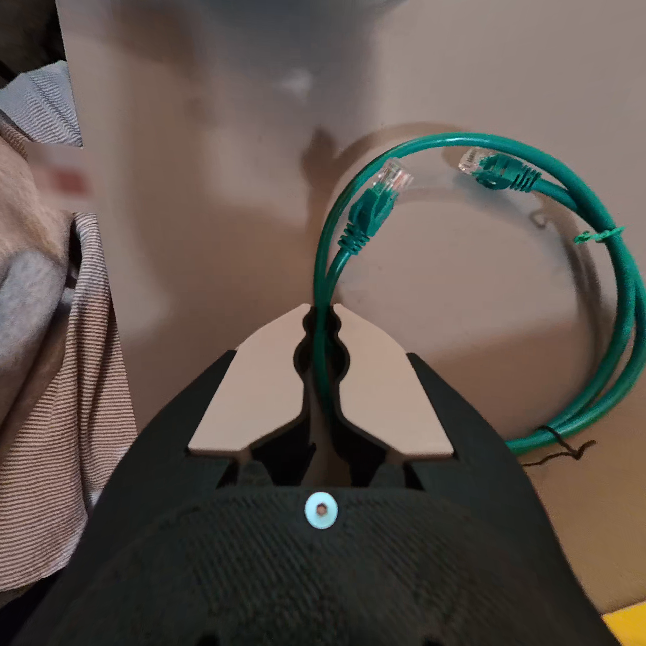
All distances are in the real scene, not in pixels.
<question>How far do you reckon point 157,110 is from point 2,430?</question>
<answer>About 23.8 cm</answer>
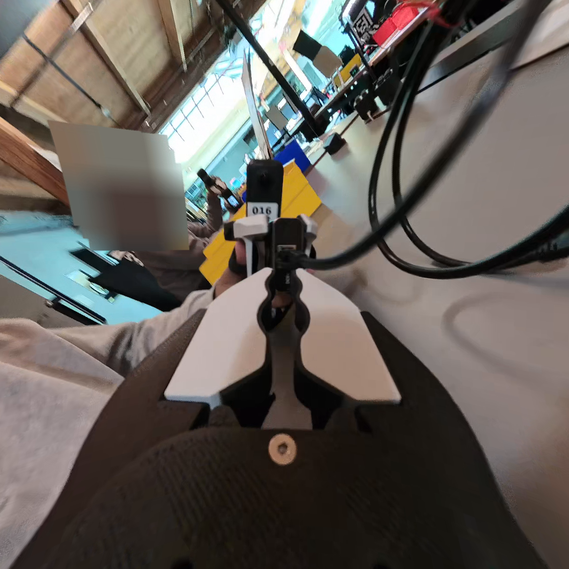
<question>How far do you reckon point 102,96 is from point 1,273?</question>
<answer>About 336.4 cm</answer>
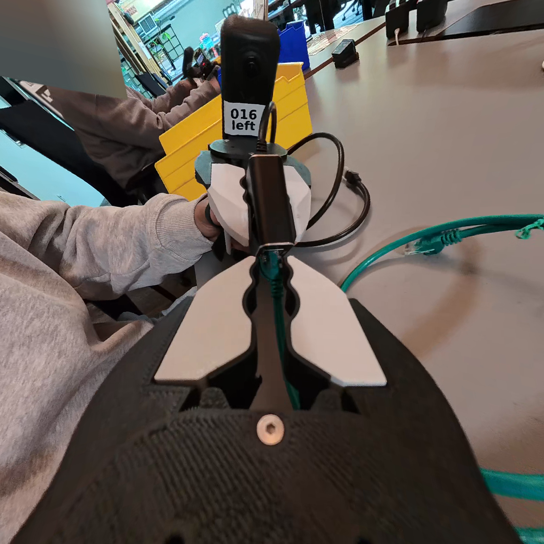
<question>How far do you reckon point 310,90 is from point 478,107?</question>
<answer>About 43.9 cm</answer>
